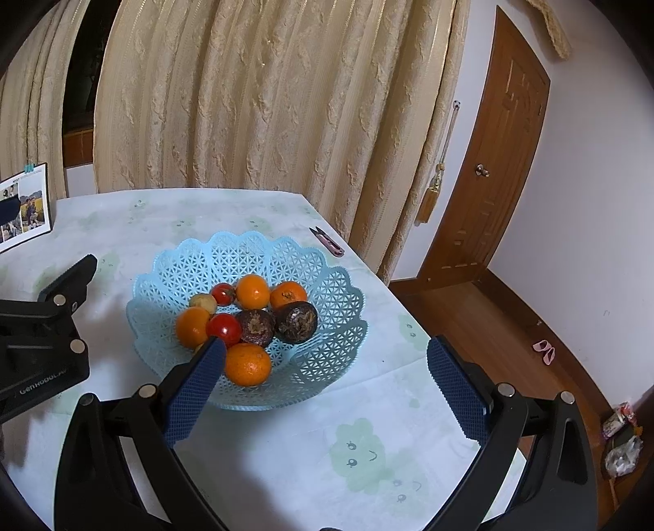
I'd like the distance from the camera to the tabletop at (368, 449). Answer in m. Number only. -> 0.158
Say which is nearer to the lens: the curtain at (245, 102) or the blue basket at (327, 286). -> blue basket
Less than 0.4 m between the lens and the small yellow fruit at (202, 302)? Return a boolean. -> True
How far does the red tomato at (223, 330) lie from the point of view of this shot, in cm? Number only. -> 18.6
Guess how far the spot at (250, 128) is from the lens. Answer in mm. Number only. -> 612
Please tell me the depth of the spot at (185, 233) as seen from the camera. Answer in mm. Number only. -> 357
